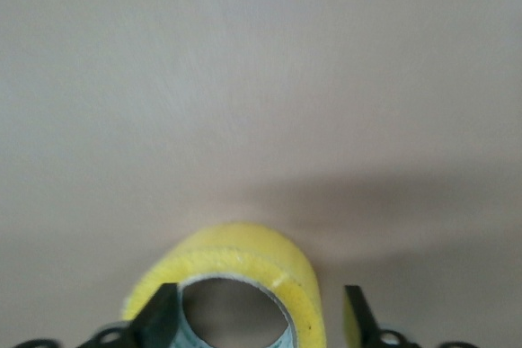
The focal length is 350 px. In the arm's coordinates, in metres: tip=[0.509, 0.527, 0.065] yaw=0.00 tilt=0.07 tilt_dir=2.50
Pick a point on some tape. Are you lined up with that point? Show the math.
Tape: at (250, 254)
Spot straight below the gripper: (264, 298)
Gap right in the image ≈ -0.006 m
Gap up in the image ≈ 0.023 m
Image right, in the arm's axes = (cos(yaw), sin(yaw)) = (cos(0.00), sin(0.00)) = (1.000, 0.000)
Image up, in the arm's axes = (-sin(yaw), cos(yaw)) = (0.000, 1.000)
Move = gap right × image right + gap up × image up = -0.006 × (1.000, 0.000) + 0.023 × (0.000, 1.000) = (-0.006, 0.023) m
New position = tip + move = (0.509, 0.527) + (-0.006, 0.023) = (0.503, 0.550) m
Length of the move = √((-0.006)² + 0.023²) = 0.024 m
Lined up (within 0.02 m)? 0.024 ≥ 0.02, so no
